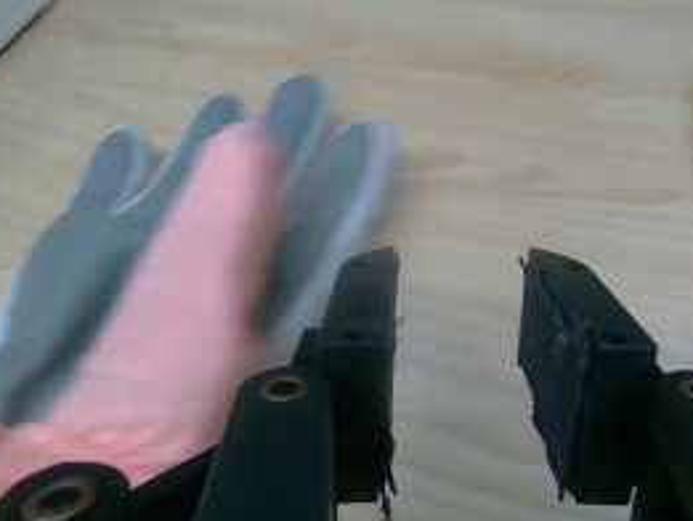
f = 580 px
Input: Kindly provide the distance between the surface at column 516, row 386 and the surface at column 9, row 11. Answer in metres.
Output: 0.310 metres
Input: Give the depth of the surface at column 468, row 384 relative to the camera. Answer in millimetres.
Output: 179 millimetres
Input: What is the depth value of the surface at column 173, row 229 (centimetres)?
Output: 16.2 centimetres
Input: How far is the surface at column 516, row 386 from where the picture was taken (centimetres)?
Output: 17.6 centimetres
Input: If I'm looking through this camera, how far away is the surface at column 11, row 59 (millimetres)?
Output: 311 millimetres
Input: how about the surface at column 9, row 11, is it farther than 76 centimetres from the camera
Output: no
